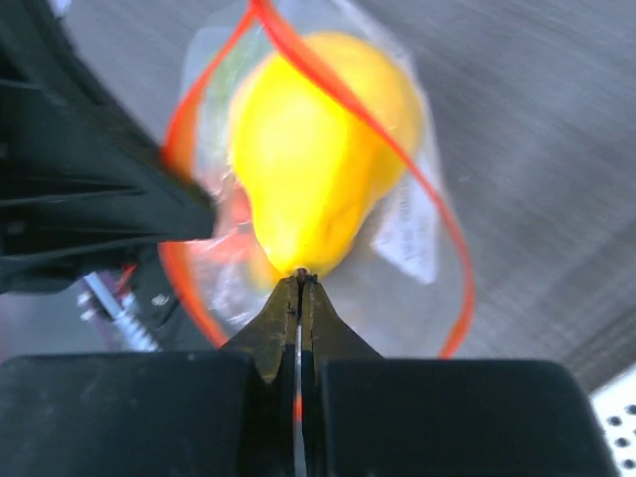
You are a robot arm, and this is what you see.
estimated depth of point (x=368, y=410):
3.3 centimetres
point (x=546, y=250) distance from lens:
25.8 centimetres
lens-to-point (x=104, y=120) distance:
14.3 centimetres
